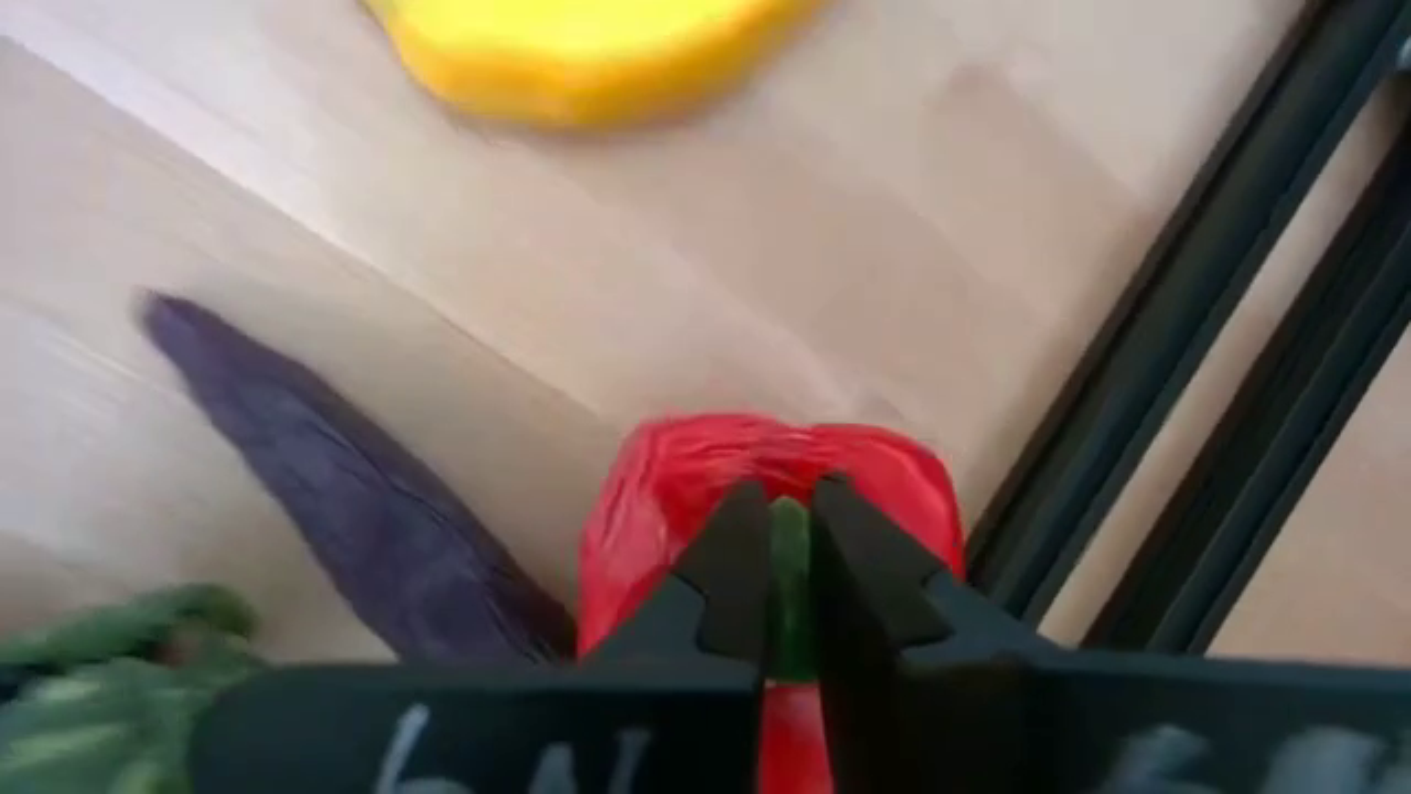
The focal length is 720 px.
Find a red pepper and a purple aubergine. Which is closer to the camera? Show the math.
Red pepper: at (688, 455), depth ≈ 12.1 cm
Purple aubergine: at (428, 576), depth ≈ 15.5 cm
Comparison: 12.1 < 15.5
Closer: red pepper
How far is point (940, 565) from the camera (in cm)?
7.5
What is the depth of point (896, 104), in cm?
19.9
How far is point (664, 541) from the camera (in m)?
0.114
